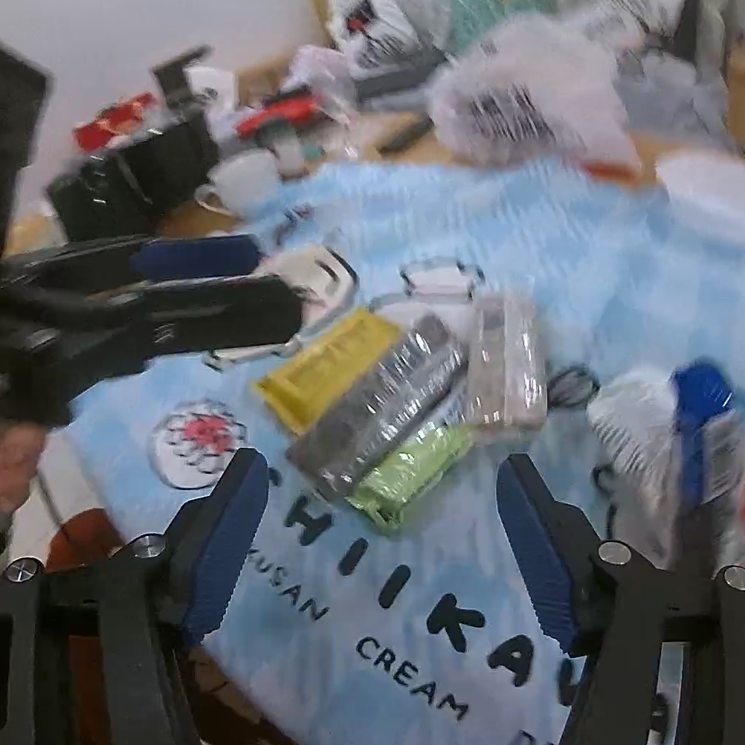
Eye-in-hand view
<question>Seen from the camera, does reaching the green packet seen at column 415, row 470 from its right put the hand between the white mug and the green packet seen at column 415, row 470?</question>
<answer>no</answer>
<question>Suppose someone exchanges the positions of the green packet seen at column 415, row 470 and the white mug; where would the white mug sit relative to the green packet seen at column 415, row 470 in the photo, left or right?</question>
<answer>right</answer>
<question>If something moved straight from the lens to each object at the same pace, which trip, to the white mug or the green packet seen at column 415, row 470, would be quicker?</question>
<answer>the green packet</answer>
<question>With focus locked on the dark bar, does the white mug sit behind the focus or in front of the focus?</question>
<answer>behind the focus</answer>
